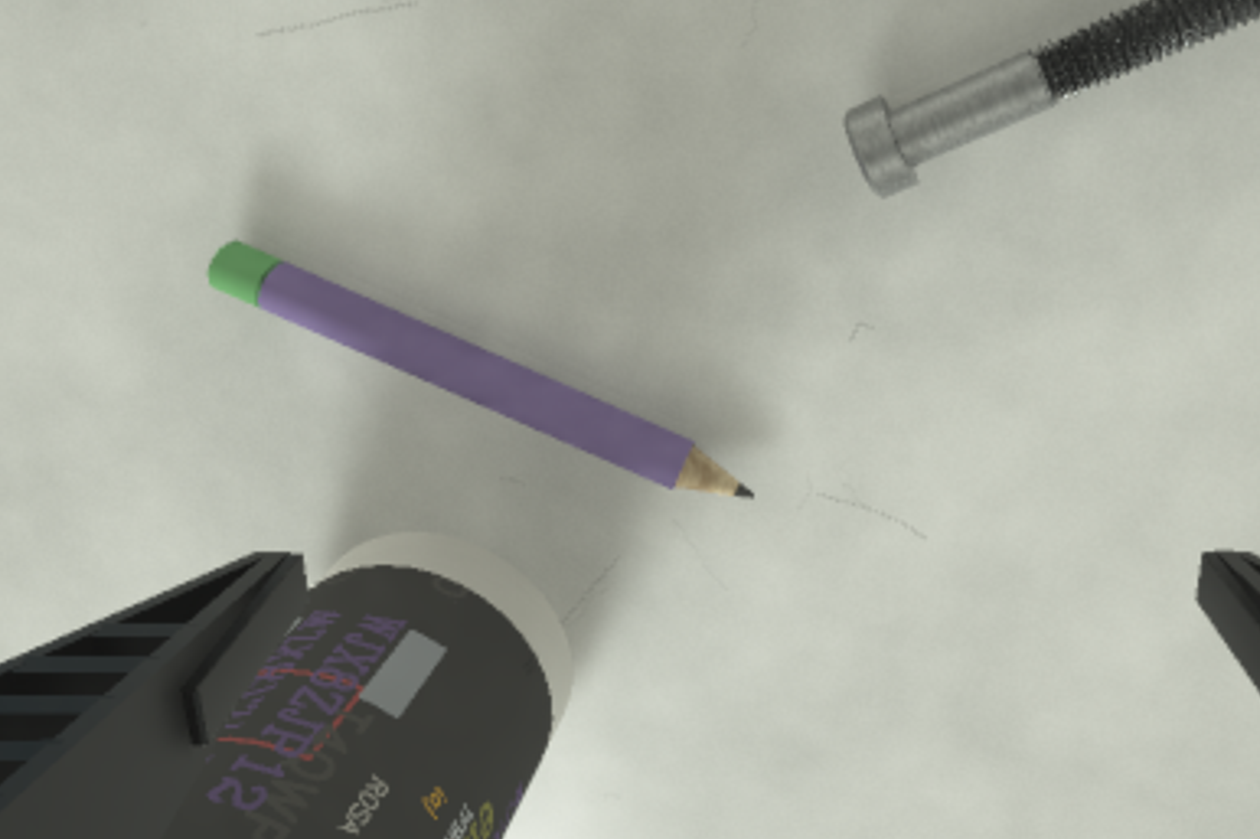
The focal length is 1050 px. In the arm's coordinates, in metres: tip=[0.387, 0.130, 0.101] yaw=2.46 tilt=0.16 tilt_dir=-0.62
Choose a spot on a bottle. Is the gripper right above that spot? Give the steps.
Bottle: pixel (331, 830)
Going straight down, the gripper lands at: (843, 277)
Offset right in the image ≈ -0.077 m
Offset up in the image ≈ -0.078 m
Image right, in the arm's axes = (cos(yaw), sin(yaw)) = (cos(2.46), sin(2.46)) = (-0.777, 0.630)
Image up, in the arm's axes = (-sin(yaw), cos(yaw)) = (-0.630, -0.777)
Move = offset right × image right + offset up × image up = -0.077 × (-0.777, 0.630) + (-0.078) × (-0.630, -0.777) = (0.109, 0.012) m
New position = tip + move = (0.387, 0.130) + (0.109, 0.012) = (0.496, 0.142) m
Distance to move = √(0.109² + 0.012²) = 0.110 m
Lined up (within 0.02 m)? 0.110 ≥ 0.02, so no
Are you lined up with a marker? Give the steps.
Marker: pixel (468, 370)
Going straight down, the gripper lands at: (843, 277)
Offset right in the image ≈ -0.080 m
Offset up in the image ≈ -0.022 m
Image right, in the arm's axes = (cos(yaw), sin(yaw)) = (cos(2.46), sin(2.46)) = (-0.777, 0.630)
Image up, in the arm's axes = (-sin(yaw), cos(yaw)) = (-0.630, -0.777)
Move = offset right × image right + offset up × image up = -0.080 × (-0.777, 0.630) + (-0.022) × (-0.630, -0.777) = (0.076, -0.033) m
New position = tip + move = (0.387, 0.130) + (0.076, -0.033) = (0.463, 0.097) m
Distance to move = √(0.076² + (-0.033)²) = 0.083 m
Lined up (within 0.02 m)? 0.083 ≥ 0.02, so no
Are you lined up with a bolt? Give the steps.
Bolt: pixel (1055, 73)
Going straight down, the gripper lands at: (843, 277)
Offset right in the image ≈ 0.038 m
Offset up in the image ≈ 0.045 m
Image right, in the arm's axes = (cos(yaw), sin(yaw)) = (cos(2.46), sin(2.46)) = (-0.777, 0.630)
Image up, in the arm's axes = (-sin(yaw), cos(yaw)) = (-0.630, -0.777)
Move = offset right × image right + offset up × image up = 0.038 × (-0.777, 0.630) + 0.045 × (-0.630, -0.777) = (-0.058, -0.011) m
New position = tip + move = (0.387, 0.130) + (-0.058, -0.011) = (0.329, 0.119) m
Distance to move = √((-0.058)² + (-0.011)²) = 0.059 m
Lined up (within 0.02 m)? 0.059 ≥ 0.02, so no
